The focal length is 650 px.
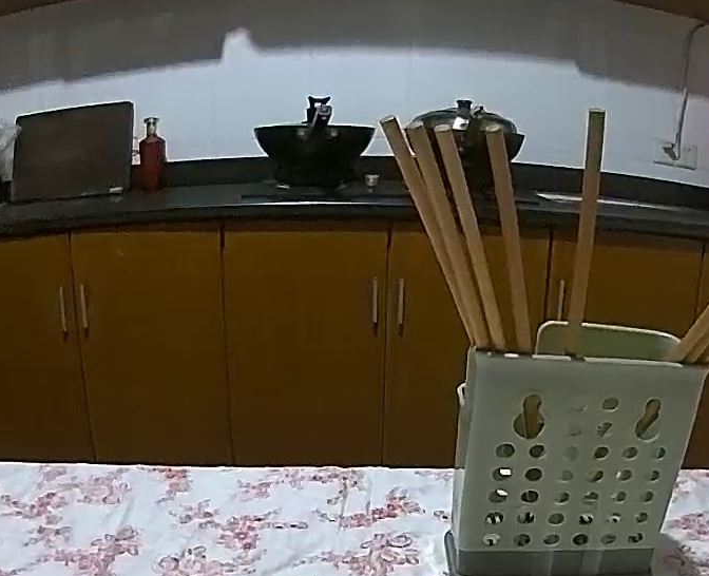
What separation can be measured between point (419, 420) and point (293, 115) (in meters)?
1.017

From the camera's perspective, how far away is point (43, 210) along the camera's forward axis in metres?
1.624

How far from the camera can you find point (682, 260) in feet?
4.903

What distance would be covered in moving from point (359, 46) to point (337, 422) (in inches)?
45.43

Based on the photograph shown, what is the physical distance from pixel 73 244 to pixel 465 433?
136.5 centimetres

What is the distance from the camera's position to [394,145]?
0.273m

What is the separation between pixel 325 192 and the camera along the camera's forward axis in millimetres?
1601

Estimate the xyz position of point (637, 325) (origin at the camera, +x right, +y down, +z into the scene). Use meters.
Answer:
(0.706, 0.069, 1.527)

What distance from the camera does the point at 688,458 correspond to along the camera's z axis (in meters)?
1.600

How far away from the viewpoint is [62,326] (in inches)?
59.36

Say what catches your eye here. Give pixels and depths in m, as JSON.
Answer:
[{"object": "pale perforated utensil holder", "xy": [563, 463], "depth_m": 0.328}]

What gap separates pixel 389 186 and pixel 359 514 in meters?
1.284

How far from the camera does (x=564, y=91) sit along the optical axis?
1.973 meters

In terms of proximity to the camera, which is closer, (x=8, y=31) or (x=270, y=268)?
(x=270, y=268)

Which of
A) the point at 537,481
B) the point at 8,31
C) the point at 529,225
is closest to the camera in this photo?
the point at 537,481

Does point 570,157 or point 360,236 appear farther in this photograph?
point 570,157

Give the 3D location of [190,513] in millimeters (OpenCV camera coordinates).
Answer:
(-115, 151, 419)

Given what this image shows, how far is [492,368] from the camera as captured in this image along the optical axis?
315 mm
